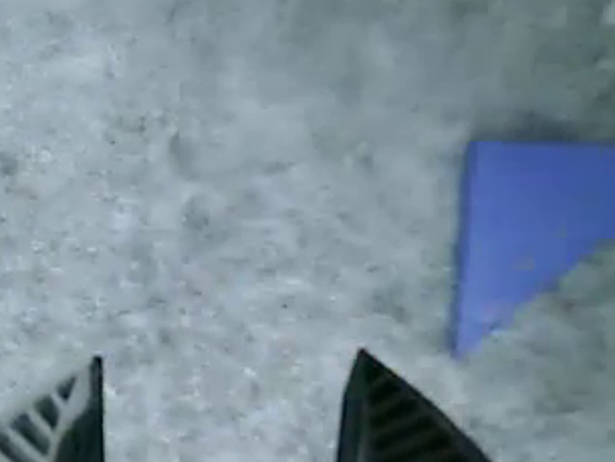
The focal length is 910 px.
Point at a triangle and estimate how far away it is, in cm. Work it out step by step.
Location: (545, 228)
Endpoints: (490, 142), (581, 258)
Span in pixels = √((581 - 490)² + (258 - 142)²) = 147 px
Real span ≈ 3.3 cm
Distance = focal length · real span / span in pixels = 910 · 3.3 / 147 = 20.4 cm
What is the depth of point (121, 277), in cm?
21.2
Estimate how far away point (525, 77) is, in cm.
19.7
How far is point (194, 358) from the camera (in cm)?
21.6
